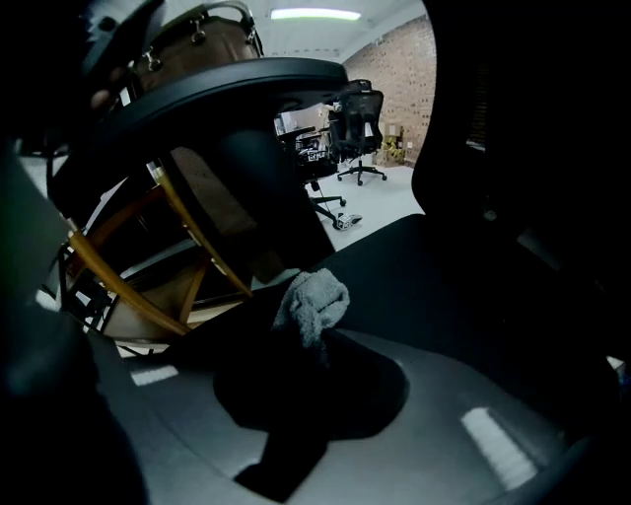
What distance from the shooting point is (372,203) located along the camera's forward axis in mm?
1417

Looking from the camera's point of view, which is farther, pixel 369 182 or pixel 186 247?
pixel 369 182

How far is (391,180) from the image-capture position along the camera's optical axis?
184.3 cm

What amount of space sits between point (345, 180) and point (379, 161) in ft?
3.375

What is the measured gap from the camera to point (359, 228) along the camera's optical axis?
3.791 ft

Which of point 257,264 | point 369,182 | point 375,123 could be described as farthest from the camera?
point 369,182

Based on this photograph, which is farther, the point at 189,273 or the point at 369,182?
the point at 369,182

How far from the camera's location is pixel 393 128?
191.4cm

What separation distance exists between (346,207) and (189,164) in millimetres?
1315

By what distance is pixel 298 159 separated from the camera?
0.853 m

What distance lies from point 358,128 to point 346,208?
3.237ft

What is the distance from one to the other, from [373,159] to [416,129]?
934mm

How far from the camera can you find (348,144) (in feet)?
5.023

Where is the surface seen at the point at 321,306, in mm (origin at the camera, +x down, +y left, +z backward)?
(40, -4, -108)

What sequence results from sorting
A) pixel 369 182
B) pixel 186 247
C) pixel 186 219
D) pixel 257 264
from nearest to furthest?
pixel 186 219
pixel 186 247
pixel 257 264
pixel 369 182

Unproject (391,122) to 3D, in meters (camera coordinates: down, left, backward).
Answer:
(-2.187, -1.268, -1.874)

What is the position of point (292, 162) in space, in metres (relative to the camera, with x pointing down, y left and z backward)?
(-0.550, 0.146, -0.819)

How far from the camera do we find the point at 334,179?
2093 millimetres

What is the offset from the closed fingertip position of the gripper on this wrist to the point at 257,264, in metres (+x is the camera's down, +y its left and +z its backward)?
(-0.006, 0.221, -0.449)

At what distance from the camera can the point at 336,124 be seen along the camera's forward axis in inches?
57.32

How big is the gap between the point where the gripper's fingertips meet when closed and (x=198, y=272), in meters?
0.394

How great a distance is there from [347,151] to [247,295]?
195.5 centimetres

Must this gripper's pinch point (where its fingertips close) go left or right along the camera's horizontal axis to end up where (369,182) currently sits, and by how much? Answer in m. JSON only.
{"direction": "right", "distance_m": 0.714}

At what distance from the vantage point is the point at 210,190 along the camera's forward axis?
0.343 meters

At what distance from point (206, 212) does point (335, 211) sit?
1177 mm
